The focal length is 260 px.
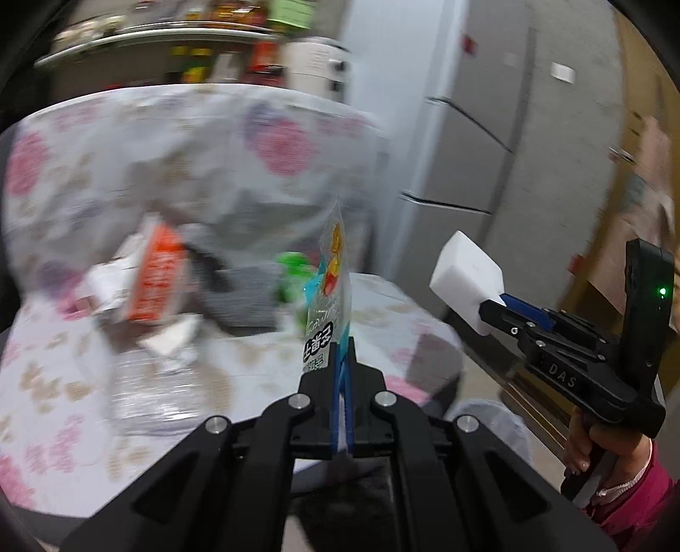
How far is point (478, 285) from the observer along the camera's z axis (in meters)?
0.183

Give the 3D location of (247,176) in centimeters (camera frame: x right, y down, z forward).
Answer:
(-15.2, -18.2, 39.2)

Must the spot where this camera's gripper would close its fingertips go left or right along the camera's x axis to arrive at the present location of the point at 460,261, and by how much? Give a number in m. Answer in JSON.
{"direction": "right", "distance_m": 0.096}

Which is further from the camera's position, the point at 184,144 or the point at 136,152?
the point at 184,144

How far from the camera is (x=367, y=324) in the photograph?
39.7 cm

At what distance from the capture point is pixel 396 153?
611 millimetres

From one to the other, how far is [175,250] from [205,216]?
15.7 cm

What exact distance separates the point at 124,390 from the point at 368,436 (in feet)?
0.903

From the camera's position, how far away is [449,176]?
0.609 meters

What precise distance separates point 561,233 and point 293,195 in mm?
963

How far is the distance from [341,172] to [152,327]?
42.0 centimetres

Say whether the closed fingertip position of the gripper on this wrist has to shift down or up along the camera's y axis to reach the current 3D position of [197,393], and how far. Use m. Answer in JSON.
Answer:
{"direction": "down", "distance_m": 0.075}

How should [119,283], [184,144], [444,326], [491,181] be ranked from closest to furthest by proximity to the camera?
1. [119,283]
2. [184,144]
3. [444,326]
4. [491,181]

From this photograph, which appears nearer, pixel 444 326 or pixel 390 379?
pixel 390 379

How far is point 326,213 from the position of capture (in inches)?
19.66

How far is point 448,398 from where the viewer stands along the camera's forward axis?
0.986 ft

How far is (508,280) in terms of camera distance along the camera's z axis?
36.88 inches

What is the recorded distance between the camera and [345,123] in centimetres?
45.2

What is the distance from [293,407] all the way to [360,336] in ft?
0.985

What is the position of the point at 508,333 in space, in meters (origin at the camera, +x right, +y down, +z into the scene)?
(0.119, 0.033, 0.154)

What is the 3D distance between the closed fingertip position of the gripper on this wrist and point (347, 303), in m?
0.027

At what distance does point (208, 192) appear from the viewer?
1.189 ft

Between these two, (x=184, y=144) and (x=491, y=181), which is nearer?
(x=184, y=144)

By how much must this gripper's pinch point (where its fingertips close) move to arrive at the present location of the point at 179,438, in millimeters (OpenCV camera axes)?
(-146, 105, 46)

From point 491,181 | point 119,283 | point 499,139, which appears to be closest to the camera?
point 119,283

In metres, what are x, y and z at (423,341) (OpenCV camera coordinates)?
(0.127, 0.083, 0.373)

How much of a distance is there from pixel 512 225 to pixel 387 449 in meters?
1.113
